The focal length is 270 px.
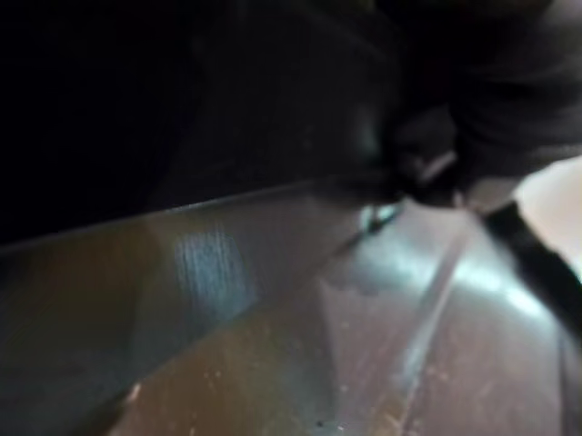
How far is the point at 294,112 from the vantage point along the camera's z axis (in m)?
0.077

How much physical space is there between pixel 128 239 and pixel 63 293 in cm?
1.2

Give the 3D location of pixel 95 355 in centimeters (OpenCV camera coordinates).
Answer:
(-3.1, 2.0, 4.1)

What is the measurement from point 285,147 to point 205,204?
29 millimetres

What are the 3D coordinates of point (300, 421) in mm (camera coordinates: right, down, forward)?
(0, 44, 61)

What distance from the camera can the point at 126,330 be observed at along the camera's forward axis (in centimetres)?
4.4

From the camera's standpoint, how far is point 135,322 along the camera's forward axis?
0.149 ft

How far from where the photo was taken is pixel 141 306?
47 millimetres

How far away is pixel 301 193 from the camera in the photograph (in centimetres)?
7.9

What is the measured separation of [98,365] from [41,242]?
0.067 feet

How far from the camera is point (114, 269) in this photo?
0.046 metres

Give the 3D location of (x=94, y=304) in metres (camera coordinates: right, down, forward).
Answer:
(-0.032, 0.012, 0.043)

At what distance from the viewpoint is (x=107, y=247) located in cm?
4.6

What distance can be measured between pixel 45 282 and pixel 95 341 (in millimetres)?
11

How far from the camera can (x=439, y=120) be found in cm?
8.7

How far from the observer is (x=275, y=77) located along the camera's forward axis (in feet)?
0.239
